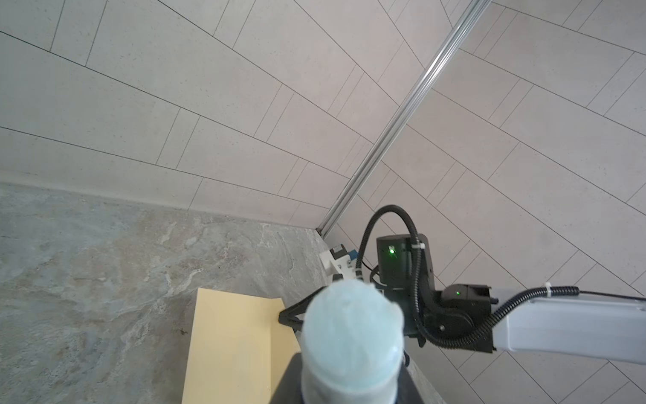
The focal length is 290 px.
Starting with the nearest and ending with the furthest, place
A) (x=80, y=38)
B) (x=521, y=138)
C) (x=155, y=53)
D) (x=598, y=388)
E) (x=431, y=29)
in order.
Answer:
(x=80, y=38)
(x=155, y=53)
(x=598, y=388)
(x=521, y=138)
(x=431, y=29)

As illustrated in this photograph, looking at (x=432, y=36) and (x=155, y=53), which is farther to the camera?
(x=432, y=36)

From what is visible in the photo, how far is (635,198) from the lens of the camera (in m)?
0.542

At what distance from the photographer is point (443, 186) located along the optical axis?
785 mm

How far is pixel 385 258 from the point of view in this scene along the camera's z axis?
0.376 metres

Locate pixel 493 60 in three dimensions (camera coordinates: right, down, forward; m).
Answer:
(0.464, -0.358, 0.749)

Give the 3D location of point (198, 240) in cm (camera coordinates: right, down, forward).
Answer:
(-25.0, 7.3, 59.5)

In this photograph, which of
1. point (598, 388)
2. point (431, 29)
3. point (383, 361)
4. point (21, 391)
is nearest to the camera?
point (383, 361)

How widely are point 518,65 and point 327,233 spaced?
71.9 cm

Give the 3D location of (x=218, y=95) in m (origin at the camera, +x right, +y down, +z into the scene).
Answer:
(-0.204, -0.195, 0.578)

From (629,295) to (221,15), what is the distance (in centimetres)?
91.0

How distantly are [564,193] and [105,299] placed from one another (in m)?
0.877

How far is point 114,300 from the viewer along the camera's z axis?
406 millimetres

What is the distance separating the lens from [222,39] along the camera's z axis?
525 mm

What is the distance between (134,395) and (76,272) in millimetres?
183

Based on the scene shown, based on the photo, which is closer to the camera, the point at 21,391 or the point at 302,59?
the point at 21,391

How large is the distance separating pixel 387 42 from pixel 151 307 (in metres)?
0.715

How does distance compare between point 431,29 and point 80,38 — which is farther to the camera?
point 431,29

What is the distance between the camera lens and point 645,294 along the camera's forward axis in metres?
0.511

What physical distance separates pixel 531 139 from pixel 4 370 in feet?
3.111

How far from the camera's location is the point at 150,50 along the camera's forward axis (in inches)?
18.96

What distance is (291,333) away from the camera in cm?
43.9

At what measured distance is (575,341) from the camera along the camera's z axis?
279 millimetres
